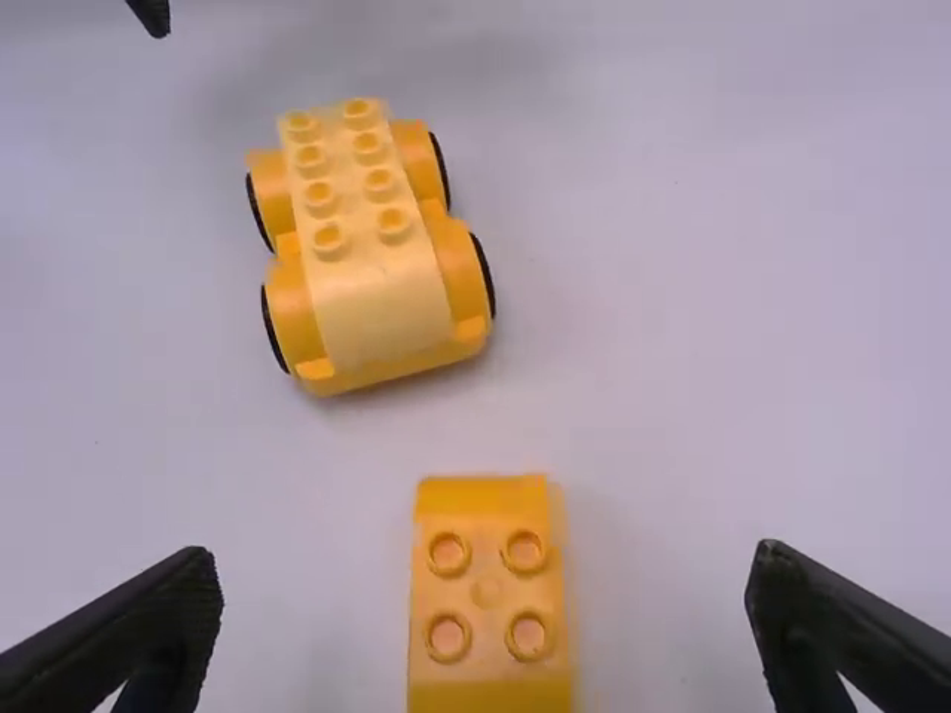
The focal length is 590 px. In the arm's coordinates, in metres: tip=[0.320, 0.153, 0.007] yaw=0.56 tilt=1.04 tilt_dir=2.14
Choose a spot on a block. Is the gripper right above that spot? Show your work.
Block: at (489, 596)
Spot straight below the gripper: (485, 605)
Gap right in the image ≈ 0.001 m
Gap up in the image ≈ 0.002 m
Image right, in the arm's axes = (cos(yaw), sin(yaw)) = (cos(0.56), sin(0.56)) = (0.847, 0.531)
Image up, in the arm's axes = (-sin(yaw), cos(yaw)) = (-0.531, 0.847)
Move = gap right × image right + gap up × image up = 0.001 × (0.847, 0.531) + 0.002 × (-0.531, 0.847) = (0.000, 0.002) m
New position = tip + move = (0.320, 0.153) + (0.000, 0.002) = (0.320, 0.155) m
Length of the move = √(0.000² + 0.002²) = 0.002 m
Lined up (within 0.02 m)? 0.002 < 0.02, so yes
